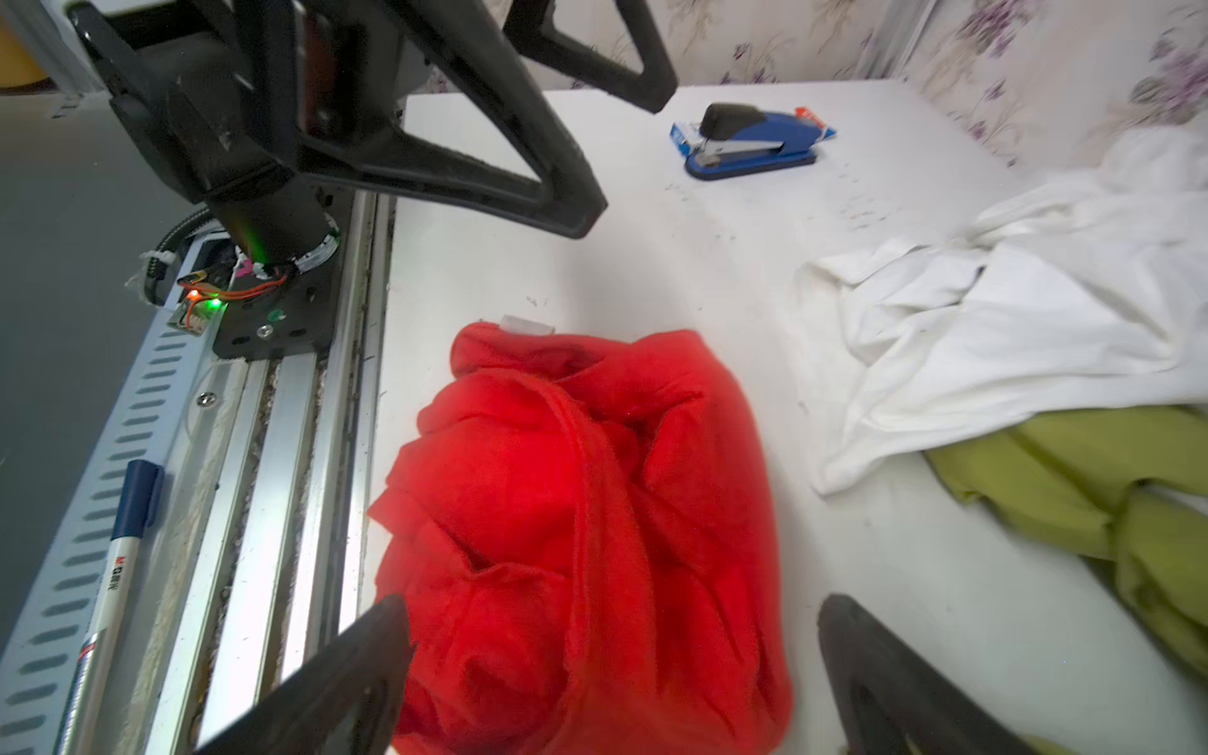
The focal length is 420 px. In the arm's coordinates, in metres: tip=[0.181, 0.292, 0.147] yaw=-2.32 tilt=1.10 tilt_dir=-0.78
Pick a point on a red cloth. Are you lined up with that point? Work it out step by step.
Red cloth: pixel (581, 567)
Spot straight below the gripper: (599, 635)
Error right in the picture: about -0.006 m
Error up in the picture: about 0.015 m
Picture right, in the arm's axes = (cos(yaw), sin(yaw)) = (cos(-2.32), sin(-2.32)) = (-0.681, -0.732)
Picture up, in the arm's axes = (-sin(yaw), cos(yaw)) = (0.732, -0.681)
Move = error right * picture right + error up * picture up = -0.006 * (-0.681, -0.732) + 0.015 * (0.732, -0.681) = (0.015, -0.006) m
Target = tip + move = (0.181, 0.292) + (0.015, -0.006) = (0.196, 0.286) m
Distance to move = sqrt(0.015^2 + (-0.006)^2) = 0.016 m
Lined up (within 0.02 m)? 0.016 < 0.02, so yes
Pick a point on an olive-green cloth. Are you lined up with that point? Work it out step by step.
Olive-green cloth: pixel (1059, 470)
Spot straight below the gripper: (599, 635)
Error right in the picture: about 0.242 m
Error up in the picture: about 0.076 m
Picture right, in the arm's axes = (cos(yaw), sin(yaw)) = (cos(-2.32), sin(-2.32)) = (-0.681, -0.732)
Picture up, in the arm's axes = (-sin(yaw), cos(yaw)) = (0.732, -0.681)
Move = error right * picture right + error up * picture up = 0.242 * (-0.681, -0.732) + 0.076 * (0.732, -0.681) = (-0.109, -0.229) m
Target = tip + move = (0.181, 0.292) + (-0.109, -0.229) = (0.072, 0.063) m
Distance to move = sqrt((-0.109)^2 + (-0.229)^2) = 0.254 m
Lined up (within 0.02 m)? 0.254 >= 0.02, so no
